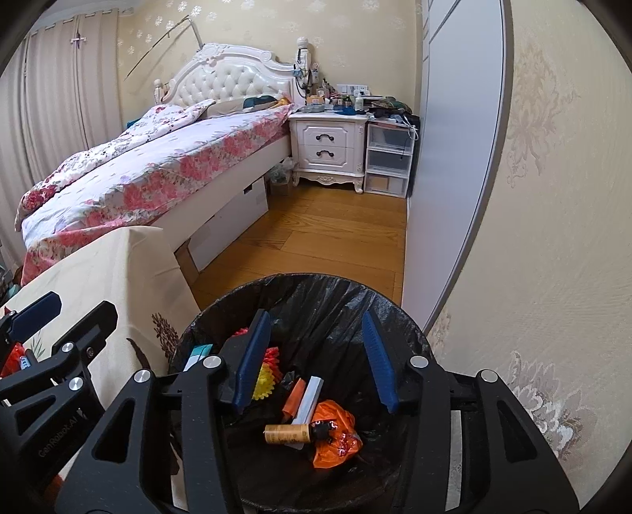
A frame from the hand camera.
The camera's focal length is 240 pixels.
**Depth of pixel <296, 455> from the viewer in m? Round it. Leave out the unit.**
0.2

**the depth at pixel <299, 245> in m? Round it. Leave out the unit.**
1.3

**Using depth, how far is pixel <299, 245> from pixel <341, 63> in m? Round it. Leave out the unit.**
1.5

**How far does pixel <408, 170> lie from the point of view of this shot in m? Round it. Leave out the unit.**
1.5

**Range to pixel <277, 129> in m? Round it. Leave out the unit.**
1.4

**What's the z-distance of pixel <341, 63> from the camera in m? Round it. Leave out the unit.**
1.5

**Now determine: pixel <139, 365> or pixel <406, 363>, which is farther from the camera?**
pixel <139, 365>

